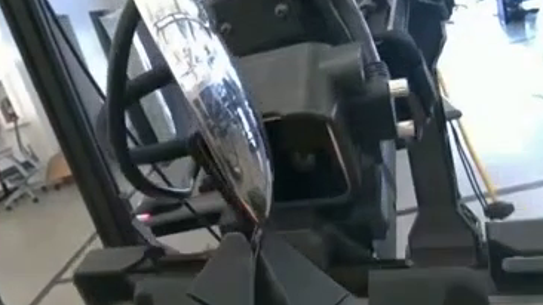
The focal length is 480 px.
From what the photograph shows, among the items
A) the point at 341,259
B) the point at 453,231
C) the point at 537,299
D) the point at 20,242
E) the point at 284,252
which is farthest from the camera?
the point at 20,242

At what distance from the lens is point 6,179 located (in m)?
4.838

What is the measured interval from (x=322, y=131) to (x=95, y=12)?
17.592 ft

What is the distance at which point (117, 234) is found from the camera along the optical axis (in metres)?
0.540

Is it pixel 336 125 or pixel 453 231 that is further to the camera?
pixel 453 231

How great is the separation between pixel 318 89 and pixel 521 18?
5886 millimetres

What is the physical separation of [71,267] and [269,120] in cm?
340.9

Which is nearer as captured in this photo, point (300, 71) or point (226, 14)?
point (300, 71)

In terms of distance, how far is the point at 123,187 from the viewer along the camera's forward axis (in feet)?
1.792

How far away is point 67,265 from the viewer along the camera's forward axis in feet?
10.521

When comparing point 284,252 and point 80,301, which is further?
point 80,301

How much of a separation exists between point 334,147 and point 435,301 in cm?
5.5

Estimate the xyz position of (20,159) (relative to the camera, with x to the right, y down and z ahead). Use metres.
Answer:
(-2.693, 0.068, 4.866)

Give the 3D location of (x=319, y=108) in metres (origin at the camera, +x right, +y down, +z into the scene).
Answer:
(0.014, -0.013, 0.152)

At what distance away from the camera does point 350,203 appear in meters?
0.175

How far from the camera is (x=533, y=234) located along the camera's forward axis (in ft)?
0.505

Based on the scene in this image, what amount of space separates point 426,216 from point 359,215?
39.9 centimetres

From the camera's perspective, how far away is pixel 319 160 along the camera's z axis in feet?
0.545

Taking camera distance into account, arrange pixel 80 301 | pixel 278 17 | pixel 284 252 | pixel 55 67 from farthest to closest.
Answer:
pixel 80 301 > pixel 55 67 > pixel 278 17 > pixel 284 252

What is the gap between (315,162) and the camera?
167 mm

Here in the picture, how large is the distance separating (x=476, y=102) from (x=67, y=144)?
3.988 meters

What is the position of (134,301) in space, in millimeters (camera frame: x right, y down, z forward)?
(-51, 55, 172)

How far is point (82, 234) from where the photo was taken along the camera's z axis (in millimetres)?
3699
